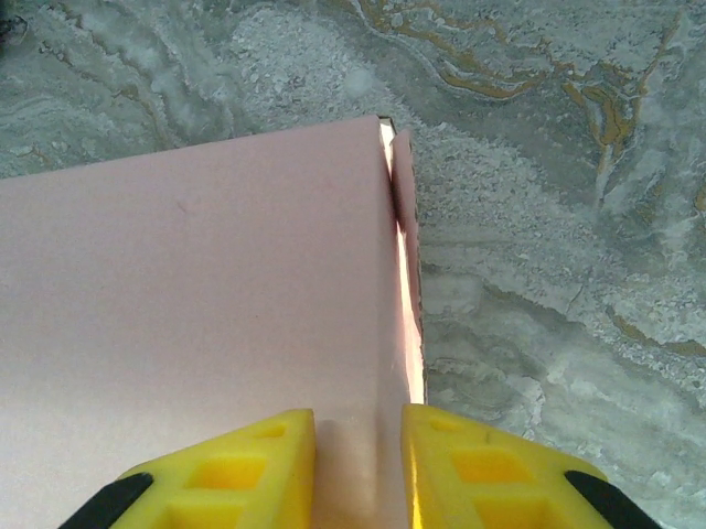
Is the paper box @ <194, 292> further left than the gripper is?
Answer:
yes
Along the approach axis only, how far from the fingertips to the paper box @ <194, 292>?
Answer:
1.4 inches
